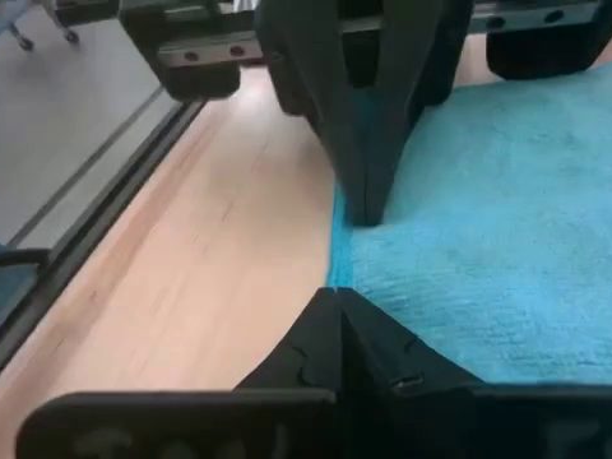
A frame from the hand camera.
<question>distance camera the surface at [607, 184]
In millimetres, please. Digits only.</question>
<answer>131</answer>
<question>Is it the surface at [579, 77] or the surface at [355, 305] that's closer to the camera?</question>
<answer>surface at [355, 305]</answer>
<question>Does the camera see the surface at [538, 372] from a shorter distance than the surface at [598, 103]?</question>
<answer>yep</answer>
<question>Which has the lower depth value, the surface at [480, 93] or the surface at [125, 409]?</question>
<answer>surface at [125, 409]</answer>
